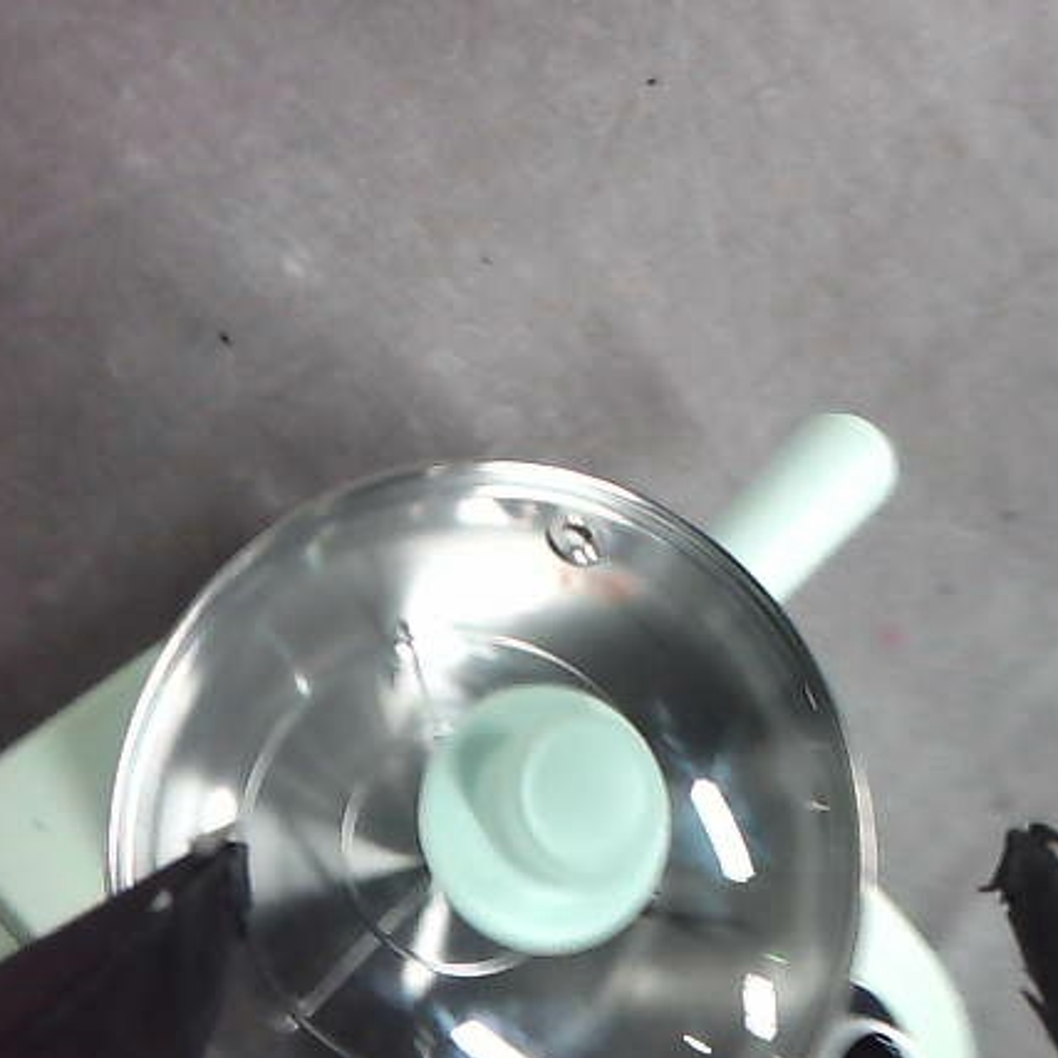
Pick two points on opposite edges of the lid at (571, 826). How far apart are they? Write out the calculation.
True span ~ 15.5 cm
Endpoints: (112, 826), (858, 826)
Span in pixels = 858 - 112 = 746 px
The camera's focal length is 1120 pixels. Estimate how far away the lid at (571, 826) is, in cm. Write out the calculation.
Distance from the camera = focal length * true span / span in pixels = 1120 * 15.5 / 746 = 23.3 cm
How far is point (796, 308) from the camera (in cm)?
48.2
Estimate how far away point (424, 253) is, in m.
0.426
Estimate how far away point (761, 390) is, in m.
0.463
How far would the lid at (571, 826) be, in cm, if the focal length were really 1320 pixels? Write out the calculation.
Distance from the camera = focal length * true span / span in pixels = 1320 * 15.5 / 746 = 27.4 cm
